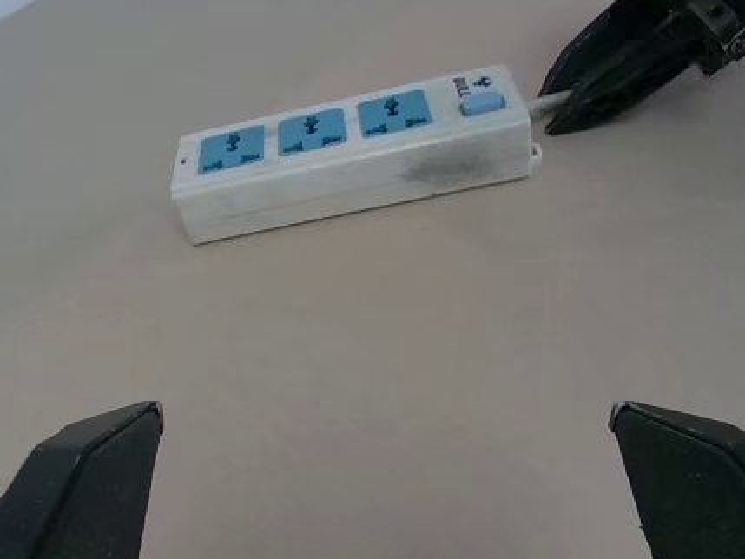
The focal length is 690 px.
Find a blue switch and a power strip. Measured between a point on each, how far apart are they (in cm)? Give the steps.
Blue switch: at (483, 103), depth ≈ 31.3 cm
Power strip: at (445, 134), depth ≈ 31.2 cm
Offset across the image ≈ 2.3 cm
Depth offset = 31.3 − 31.2 = 0.1 cm
Distance = √(offset across the image² + depth offset²) = √(2.3² + 0.1²) = 2.3 cm
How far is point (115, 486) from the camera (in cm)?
8.2
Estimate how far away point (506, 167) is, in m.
0.32
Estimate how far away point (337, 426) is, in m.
0.26
